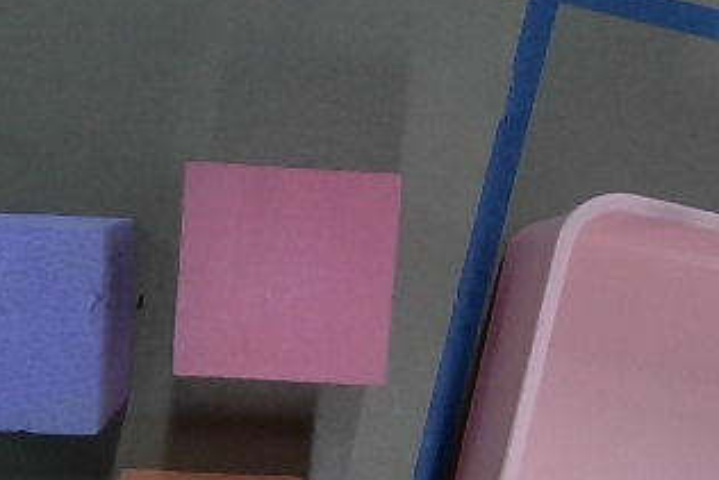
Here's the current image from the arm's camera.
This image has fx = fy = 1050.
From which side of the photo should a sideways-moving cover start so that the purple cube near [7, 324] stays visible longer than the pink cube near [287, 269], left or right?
right

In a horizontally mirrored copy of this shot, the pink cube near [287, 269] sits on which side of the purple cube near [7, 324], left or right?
left

